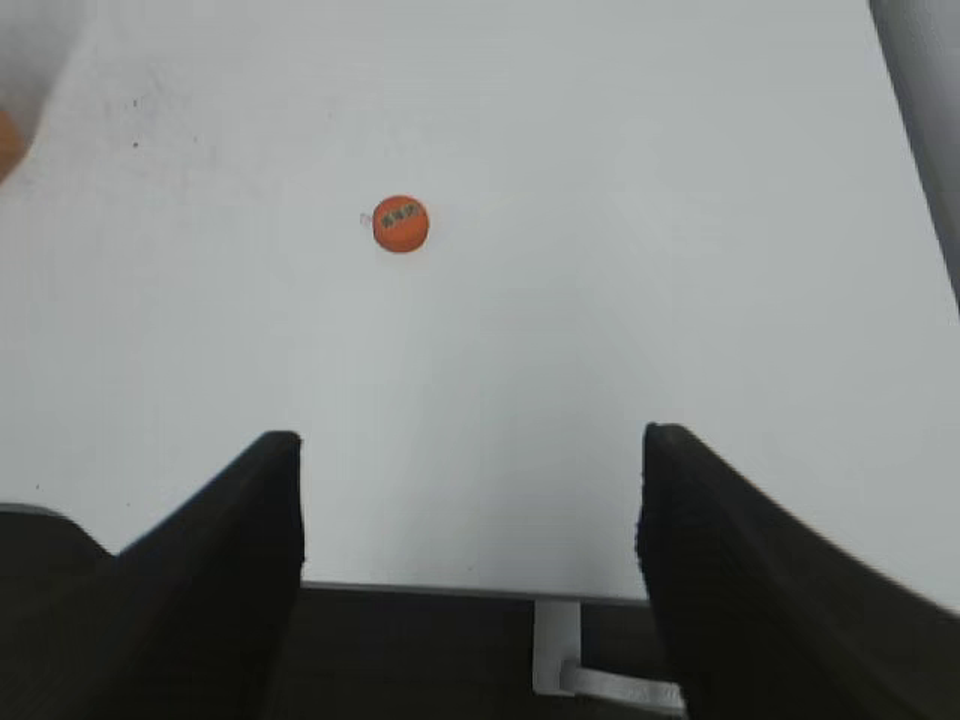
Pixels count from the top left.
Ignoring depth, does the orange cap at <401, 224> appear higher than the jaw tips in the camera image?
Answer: yes
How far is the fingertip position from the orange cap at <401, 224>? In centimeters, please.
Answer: 26.9 centimetres
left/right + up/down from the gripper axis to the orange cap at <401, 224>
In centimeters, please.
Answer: left: 3.3 centimetres; down: 3.1 centimetres
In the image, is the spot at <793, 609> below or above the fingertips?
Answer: below
